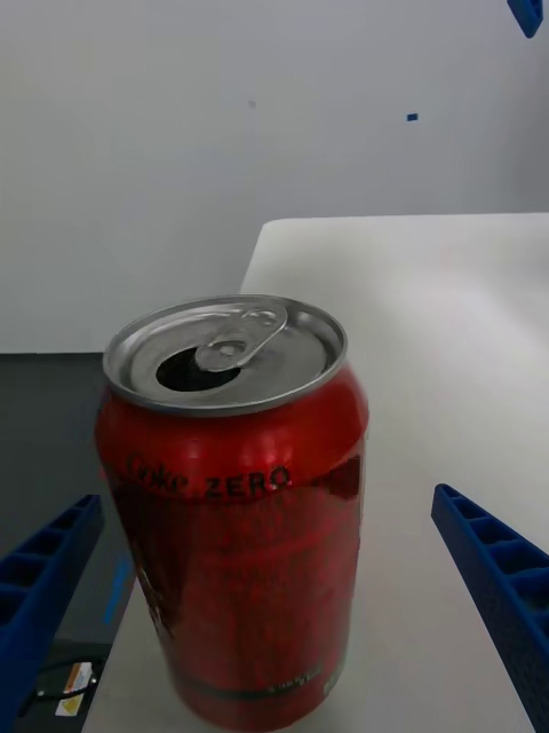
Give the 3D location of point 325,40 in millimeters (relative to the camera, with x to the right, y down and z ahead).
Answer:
(168, -992, 1338)

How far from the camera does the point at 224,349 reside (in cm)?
11.5

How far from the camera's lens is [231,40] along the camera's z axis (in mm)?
1361

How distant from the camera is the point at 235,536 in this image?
0.093 metres

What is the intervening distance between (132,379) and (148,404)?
14 millimetres

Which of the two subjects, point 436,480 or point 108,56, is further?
point 108,56

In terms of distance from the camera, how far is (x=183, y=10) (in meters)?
1.330

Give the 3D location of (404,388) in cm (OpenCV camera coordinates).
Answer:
(9.4, 1.3, 31.6)

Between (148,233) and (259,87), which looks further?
(148,233)

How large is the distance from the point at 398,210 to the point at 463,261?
114.8 cm

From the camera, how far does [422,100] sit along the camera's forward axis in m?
1.400

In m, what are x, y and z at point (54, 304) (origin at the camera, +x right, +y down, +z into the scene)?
(-0.937, -0.287, 1.946)

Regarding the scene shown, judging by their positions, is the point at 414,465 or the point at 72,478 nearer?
the point at 414,465

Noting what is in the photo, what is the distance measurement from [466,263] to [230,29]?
4.119ft

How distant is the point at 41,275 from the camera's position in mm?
1863

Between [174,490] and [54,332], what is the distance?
2178 millimetres

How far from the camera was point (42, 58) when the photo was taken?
56.31 inches

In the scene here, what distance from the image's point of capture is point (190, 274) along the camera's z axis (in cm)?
181.9

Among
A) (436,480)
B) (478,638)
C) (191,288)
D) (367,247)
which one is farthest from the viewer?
(191,288)

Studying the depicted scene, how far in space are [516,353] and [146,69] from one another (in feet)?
5.069

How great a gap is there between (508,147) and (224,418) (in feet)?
5.693

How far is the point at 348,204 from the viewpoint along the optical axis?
160.3 centimetres

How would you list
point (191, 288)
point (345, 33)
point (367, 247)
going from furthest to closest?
point (191, 288) → point (345, 33) → point (367, 247)
